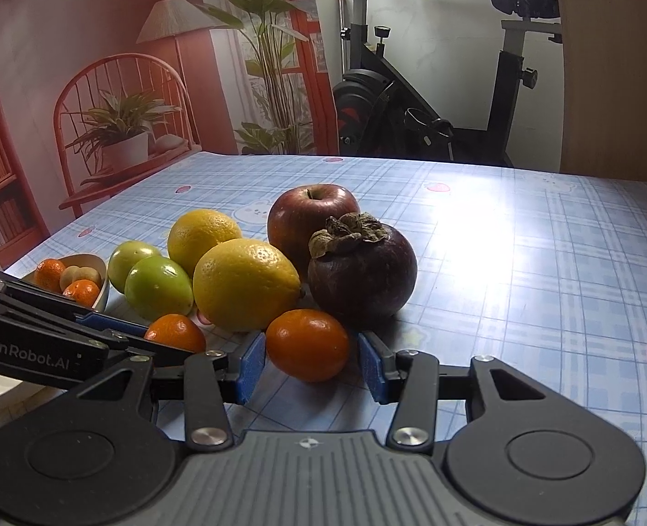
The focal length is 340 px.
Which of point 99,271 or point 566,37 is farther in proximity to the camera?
point 566,37

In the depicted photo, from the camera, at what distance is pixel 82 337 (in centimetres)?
9.8

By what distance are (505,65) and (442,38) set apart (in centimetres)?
48.9

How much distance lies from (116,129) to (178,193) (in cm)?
53.9

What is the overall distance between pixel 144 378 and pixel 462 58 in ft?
4.342

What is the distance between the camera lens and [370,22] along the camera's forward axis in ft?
3.954

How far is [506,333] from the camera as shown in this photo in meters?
0.169

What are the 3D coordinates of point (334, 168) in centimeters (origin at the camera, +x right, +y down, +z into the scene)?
(1.5, -12.3, 43.6)

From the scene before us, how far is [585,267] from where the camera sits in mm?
196

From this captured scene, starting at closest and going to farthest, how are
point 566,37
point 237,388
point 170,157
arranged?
point 237,388 → point 566,37 → point 170,157

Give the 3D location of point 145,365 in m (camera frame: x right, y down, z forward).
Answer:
(-0.048, 0.028, 0.083)

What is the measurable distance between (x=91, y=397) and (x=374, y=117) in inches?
46.43

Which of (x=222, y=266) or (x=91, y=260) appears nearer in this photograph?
(x=222, y=266)

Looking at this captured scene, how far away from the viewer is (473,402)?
0.248ft

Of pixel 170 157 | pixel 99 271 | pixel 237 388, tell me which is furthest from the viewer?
pixel 170 157

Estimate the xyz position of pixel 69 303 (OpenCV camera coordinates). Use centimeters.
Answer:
(-13.9, 2.3, 15.0)

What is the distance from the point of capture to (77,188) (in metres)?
0.761

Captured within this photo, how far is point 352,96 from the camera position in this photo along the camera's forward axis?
3.750ft

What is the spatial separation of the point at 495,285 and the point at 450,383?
13.9 centimetres

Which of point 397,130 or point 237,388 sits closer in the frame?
point 237,388

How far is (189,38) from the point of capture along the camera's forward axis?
769 mm

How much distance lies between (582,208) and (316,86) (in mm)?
1004

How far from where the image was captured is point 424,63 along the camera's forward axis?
114.0cm
